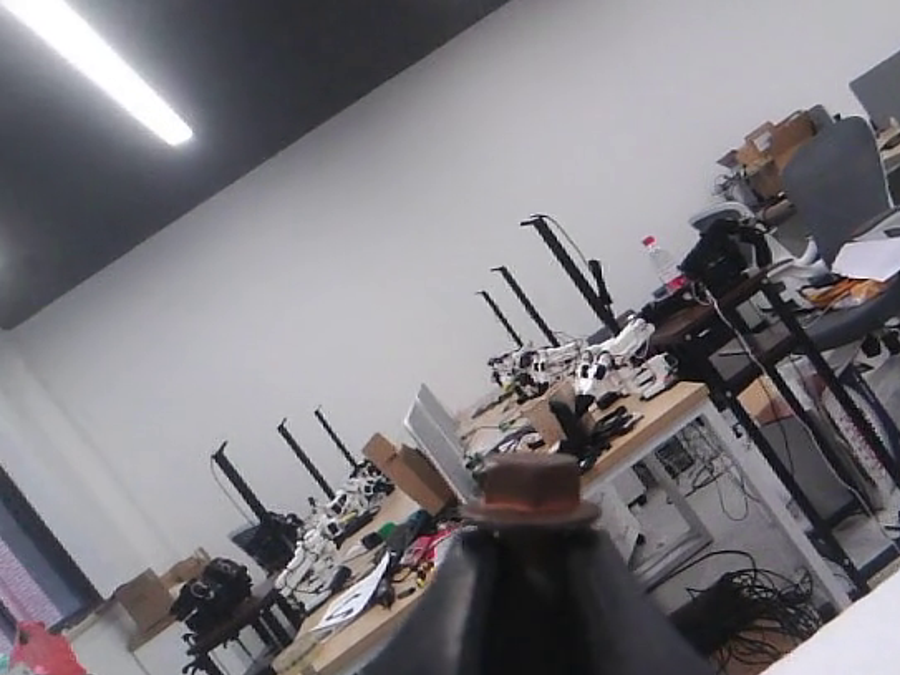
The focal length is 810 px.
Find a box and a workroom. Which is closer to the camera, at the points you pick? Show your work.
Box: at (403, 465), depth ≈ 224.6 cm
Workroom: at (638, 526), depth ≈ 350.4 cm
Compare the depths: 224.6 < 350.4
Closer to the camera: box
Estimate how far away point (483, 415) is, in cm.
430.4
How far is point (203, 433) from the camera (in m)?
5.061
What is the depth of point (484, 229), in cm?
500.3
